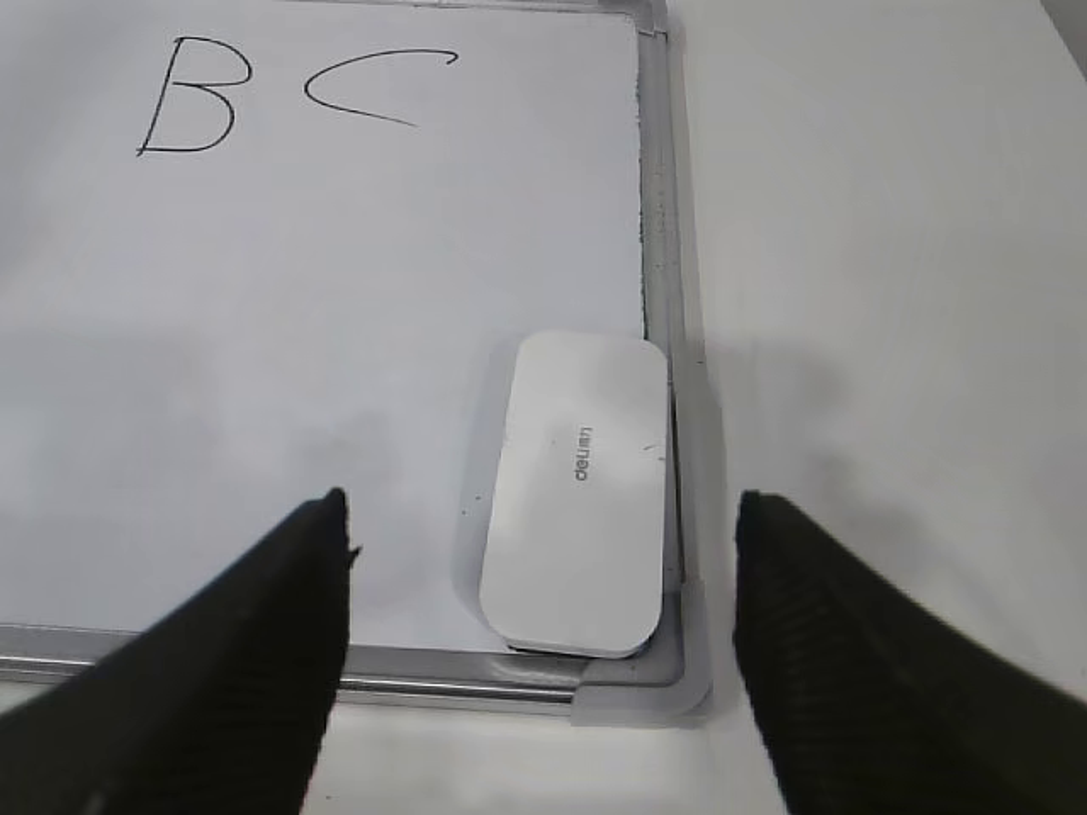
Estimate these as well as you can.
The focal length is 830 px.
**Width across the white rounded plastic eraser at column 576, row 493, please.**
6 cm

**If you measured straight from the white rounded plastic eraser at column 576, row 493 to the large white dry-erase blackboard at column 666, row 255 with a ruler, what would you get?**
17 cm

**Tell me which of the large white dry-erase blackboard at column 666, row 255 and the white rounded plastic eraser at column 576, row 493 sits nearer to the lens.**
the white rounded plastic eraser

